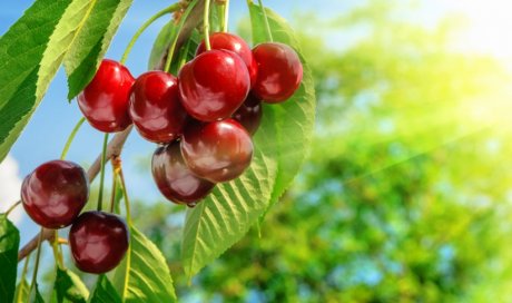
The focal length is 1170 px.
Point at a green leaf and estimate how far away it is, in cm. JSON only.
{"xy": [262, 173], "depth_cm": 41.4}
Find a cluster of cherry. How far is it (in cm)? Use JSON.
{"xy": [175, 124], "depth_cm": 37.6}
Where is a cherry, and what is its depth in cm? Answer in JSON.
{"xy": [107, 97], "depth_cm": 38.4}
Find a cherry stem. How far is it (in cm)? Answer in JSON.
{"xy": [102, 173], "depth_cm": 43.3}
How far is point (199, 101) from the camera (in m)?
0.364
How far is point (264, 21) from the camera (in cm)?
43.9
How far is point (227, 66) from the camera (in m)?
0.369
